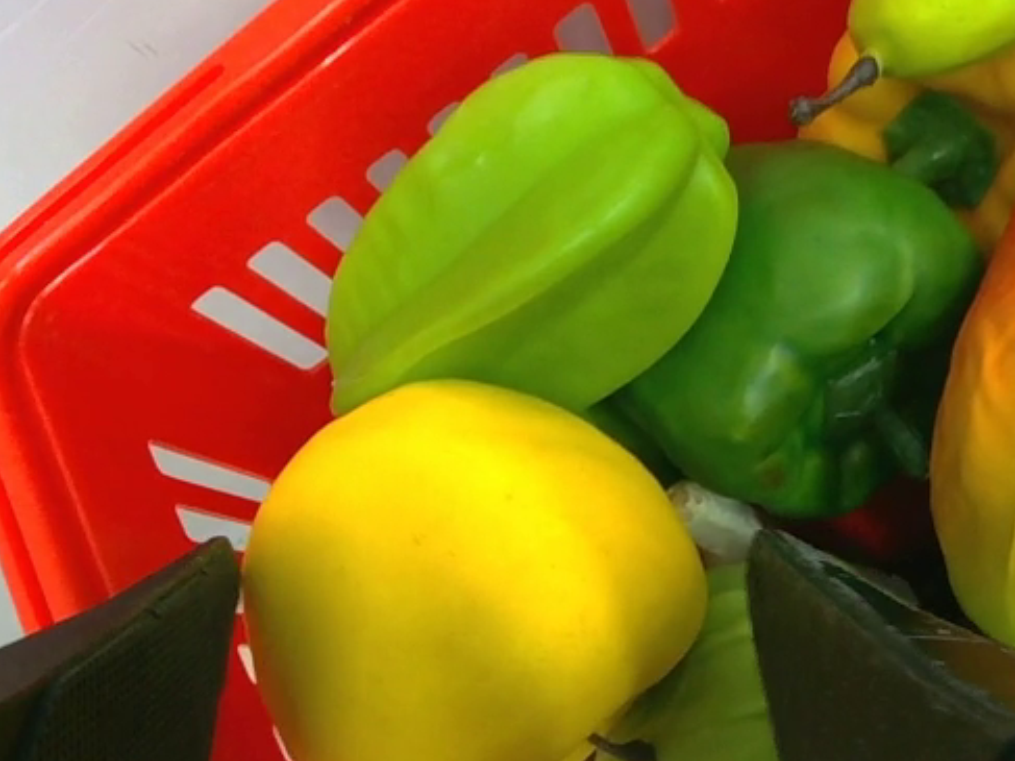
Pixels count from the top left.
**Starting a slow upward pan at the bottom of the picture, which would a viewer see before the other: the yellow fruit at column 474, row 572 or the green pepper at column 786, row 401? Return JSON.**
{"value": "the yellow fruit"}

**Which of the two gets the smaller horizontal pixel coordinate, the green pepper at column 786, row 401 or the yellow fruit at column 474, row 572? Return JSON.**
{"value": "the yellow fruit"}

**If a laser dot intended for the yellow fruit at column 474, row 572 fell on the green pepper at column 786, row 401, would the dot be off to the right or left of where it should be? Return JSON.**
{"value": "right"}

